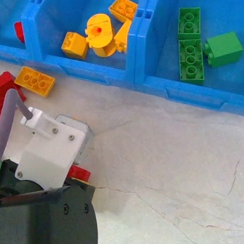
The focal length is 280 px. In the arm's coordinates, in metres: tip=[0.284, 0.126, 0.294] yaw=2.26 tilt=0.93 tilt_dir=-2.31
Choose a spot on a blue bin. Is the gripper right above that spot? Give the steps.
Blue bin: pixel (86, 69)
Going straight down, the gripper lands at: (151, 213)
Gap right in the image ≈ -0.071 m
Gap up in the image ≈ 0.181 m
Image right, in the arm's axes = (cos(yaw), sin(yaw)) = (cos(2.26), sin(2.26)) = (-0.636, 0.772)
Image up, in the arm's axes = (-sin(yaw), cos(yaw)) = (-0.772, -0.636)
Move = gap right × image right + gap up × image up = -0.071 × (-0.636, 0.772) + 0.181 × (-0.772, -0.636) = (-0.095, -0.170) m
Goal = tip + move = (0.284, 0.126) + (-0.095, -0.170) = (0.189, -0.044) m
Length of the move = √((-0.095)² + (-0.170)²) = 0.195 m
Lined up (within 0.02 m)? 0.195 ≥ 0.02, so no
